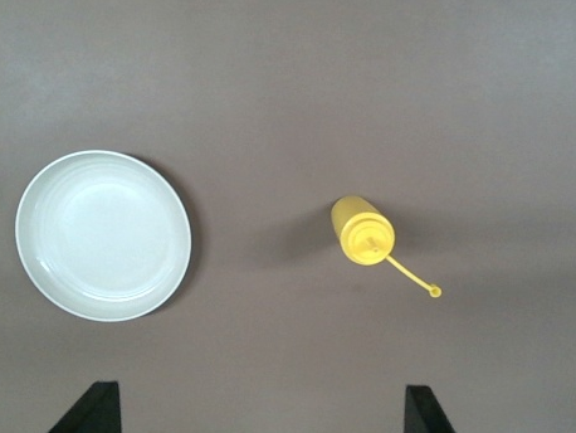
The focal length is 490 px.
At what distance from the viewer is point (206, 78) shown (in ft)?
1.774

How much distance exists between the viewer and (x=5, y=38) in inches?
21.24

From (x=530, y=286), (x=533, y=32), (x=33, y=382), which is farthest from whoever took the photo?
(x=33, y=382)

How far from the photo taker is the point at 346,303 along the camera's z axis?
0.582 metres

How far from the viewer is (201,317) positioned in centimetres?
59.0

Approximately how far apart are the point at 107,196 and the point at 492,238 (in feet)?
1.472

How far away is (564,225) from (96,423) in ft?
1.868

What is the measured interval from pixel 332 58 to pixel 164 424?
491mm

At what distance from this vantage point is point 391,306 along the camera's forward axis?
0.581 m

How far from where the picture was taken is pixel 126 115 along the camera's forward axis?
0.550 m

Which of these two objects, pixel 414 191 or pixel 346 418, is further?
pixel 346 418

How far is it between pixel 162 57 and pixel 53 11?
0.127 meters

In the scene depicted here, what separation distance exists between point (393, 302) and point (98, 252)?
1.157 feet

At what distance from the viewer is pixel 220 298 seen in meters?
0.584

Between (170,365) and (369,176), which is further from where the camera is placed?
(170,365)

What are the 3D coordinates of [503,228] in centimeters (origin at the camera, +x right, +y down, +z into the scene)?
(25.2, 1.4, 56.1)

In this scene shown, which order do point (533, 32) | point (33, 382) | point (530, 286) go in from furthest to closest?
point (33, 382) > point (530, 286) > point (533, 32)

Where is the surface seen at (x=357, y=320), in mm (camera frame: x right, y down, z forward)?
(84, 125, 585)

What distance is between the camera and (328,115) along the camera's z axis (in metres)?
0.544

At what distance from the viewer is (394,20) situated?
0.524 metres

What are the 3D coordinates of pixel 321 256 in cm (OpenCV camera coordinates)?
(3.9, 4.6, 57.2)

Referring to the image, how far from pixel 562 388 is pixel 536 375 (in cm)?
3.9
